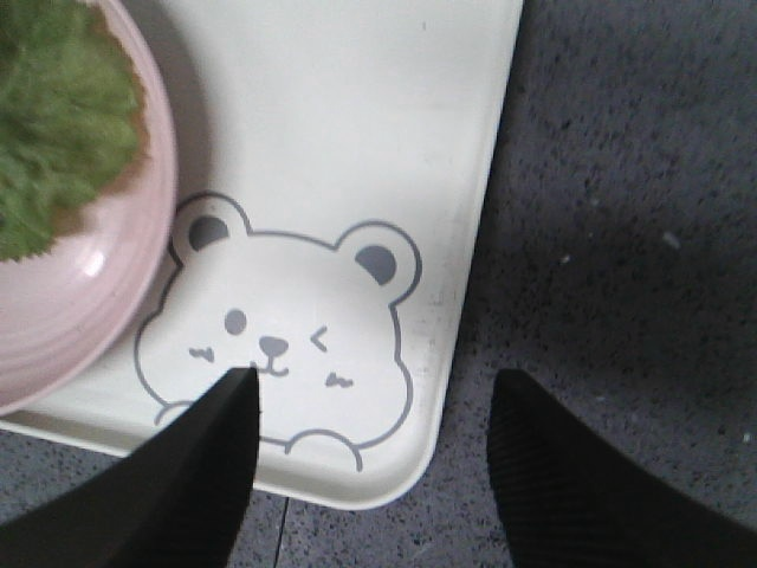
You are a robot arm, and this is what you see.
Which way, left or right, is the correct direction to pan the camera to centre the pink plate at <69, 301>? Format: JSON Answer: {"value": "left"}
To centre the pink plate at <69, 301> in a zoomed-in view, which direction should the view window pan, left or right? Format: JSON Answer: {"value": "left"}
